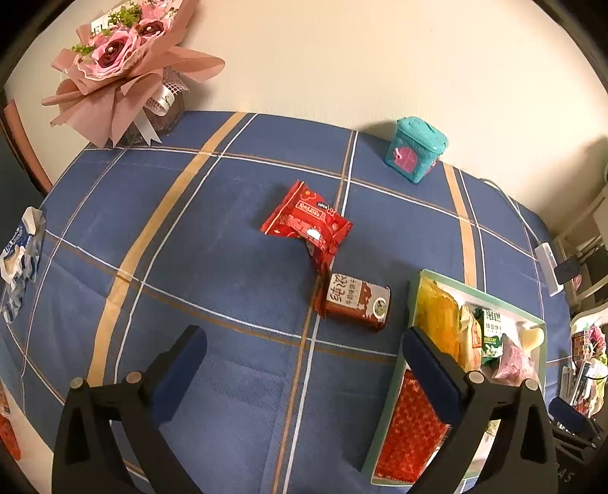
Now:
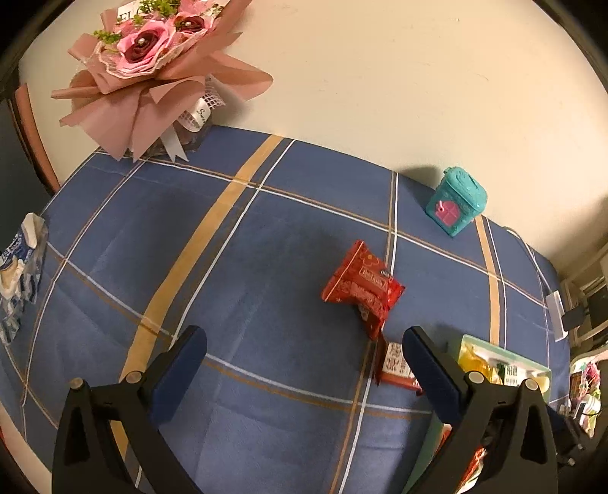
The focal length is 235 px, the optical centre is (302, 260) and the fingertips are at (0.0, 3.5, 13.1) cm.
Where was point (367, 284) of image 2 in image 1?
[304, 216]
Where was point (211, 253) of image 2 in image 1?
[176, 211]
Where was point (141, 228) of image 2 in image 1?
[121, 202]
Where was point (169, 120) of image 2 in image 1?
[138, 108]
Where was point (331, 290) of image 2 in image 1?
[270, 224]
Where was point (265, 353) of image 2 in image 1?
[218, 289]
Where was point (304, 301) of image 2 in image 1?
[255, 242]
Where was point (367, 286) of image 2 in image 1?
[303, 217]
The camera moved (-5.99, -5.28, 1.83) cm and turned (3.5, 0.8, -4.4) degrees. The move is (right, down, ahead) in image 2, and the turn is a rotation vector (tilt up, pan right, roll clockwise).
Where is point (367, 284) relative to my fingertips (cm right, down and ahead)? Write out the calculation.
In image 1: (304, 216)
Lens distortion: small
Without the rotation = (304, 216) rotated by (-3.5, -0.8, 4.4) degrees = (304, 231)
Parallax in x = 304 − 367 = -63 px
Pixels from centre = 304 − 302 = 2 px
Depth = (focal length × move right − pixels from centre × move ahead) / parallax = (235 × (-5.99) − 2 × 1.83) / (-63) = (-1407.65 − 3.66) / (-63) = -1411.31 / (-63) = 22.4 cm
Right of the camera ≈ 6.4 cm
Down from the camera ≈ 2.4 cm
Offset = (right, down, depth) − fingertips = (6.4, 2.4, 22.4) − (0.0, 3.5, 13.1) = (6.4, -1.1, 9.3) cm
Would closing now pinch that exact spot? no
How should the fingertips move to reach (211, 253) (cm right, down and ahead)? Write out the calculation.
In image 1: (176, 211)
Lens distortion: too large to triangulate
Depth ≈ 25.6 cm
Right of the camera ≈ -10.5 cm
Down from the camera ≈ -0.8 cm
Offset = (right, down, depth) − fingertips = (-10.5, -0.8, 25.6) − (0.0, 3.5, 13.1) = (-10.5, -4.3, 12.5) cm
Would closing now pinch that exact spot? no
